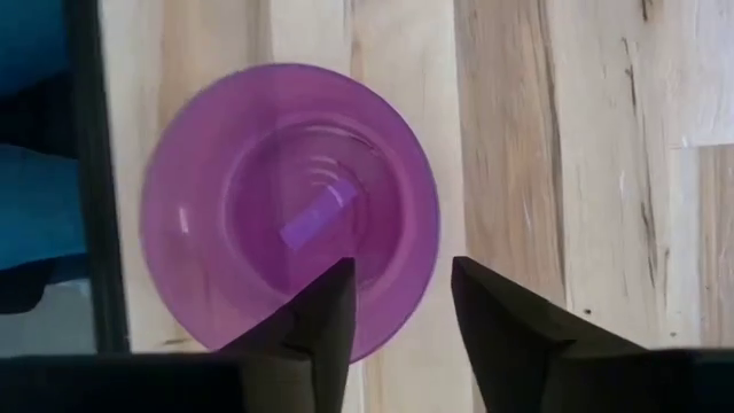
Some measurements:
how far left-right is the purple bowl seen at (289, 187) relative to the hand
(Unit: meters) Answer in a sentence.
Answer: That's 0.053 m to the left.
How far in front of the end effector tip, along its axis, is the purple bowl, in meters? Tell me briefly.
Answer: About 0.089 m.
